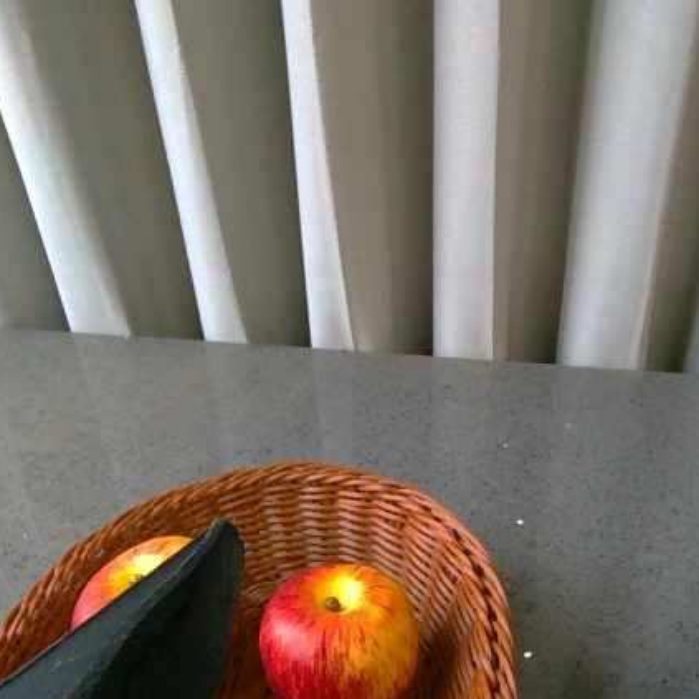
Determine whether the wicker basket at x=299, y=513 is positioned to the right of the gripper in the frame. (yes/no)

No

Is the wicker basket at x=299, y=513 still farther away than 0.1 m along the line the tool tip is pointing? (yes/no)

Yes

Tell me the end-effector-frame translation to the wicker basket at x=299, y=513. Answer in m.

0.10 m to the left, 0.19 m down and 0.24 m forward

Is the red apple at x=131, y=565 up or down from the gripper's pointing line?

Down

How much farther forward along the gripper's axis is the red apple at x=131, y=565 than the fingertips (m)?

About 0.17 m

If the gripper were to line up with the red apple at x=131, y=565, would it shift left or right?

Left

